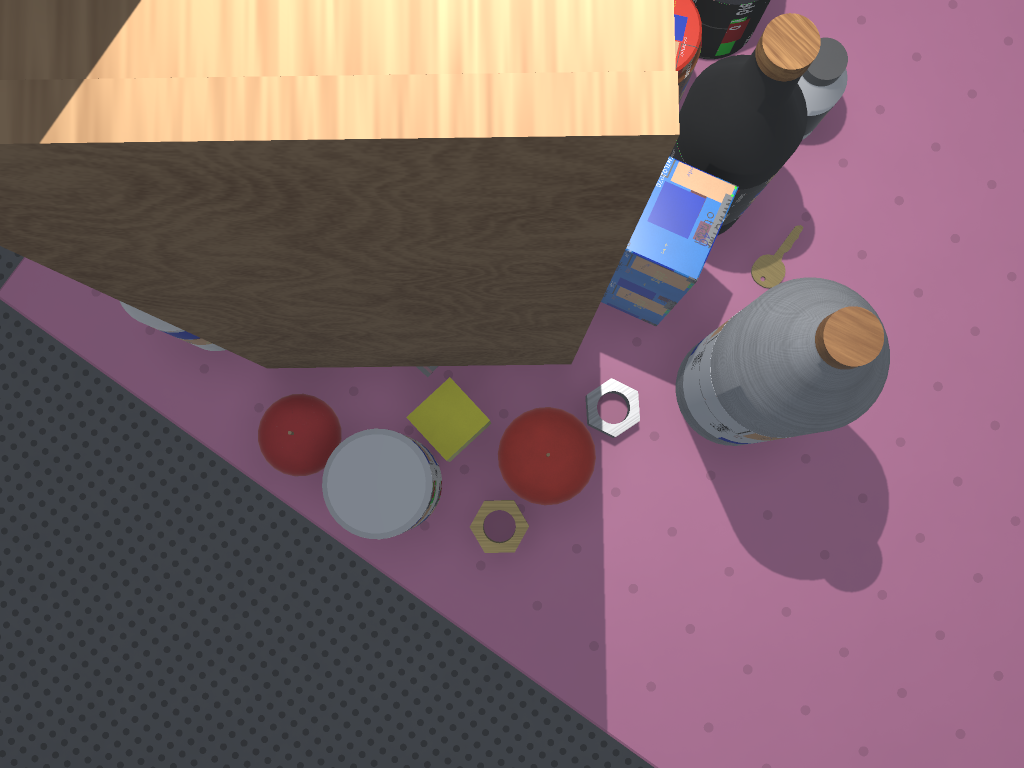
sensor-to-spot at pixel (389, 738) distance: 160.5 cm
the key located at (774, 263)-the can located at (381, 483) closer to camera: the can
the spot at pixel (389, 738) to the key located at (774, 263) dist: 102.2 cm
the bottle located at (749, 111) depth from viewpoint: 64.2 cm
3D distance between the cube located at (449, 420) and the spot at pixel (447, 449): 2.1 cm
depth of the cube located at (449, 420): 81.9 cm
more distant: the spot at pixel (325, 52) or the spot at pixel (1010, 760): the spot at pixel (1010, 760)
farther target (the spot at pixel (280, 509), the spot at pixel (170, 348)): the spot at pixel (280, 509)
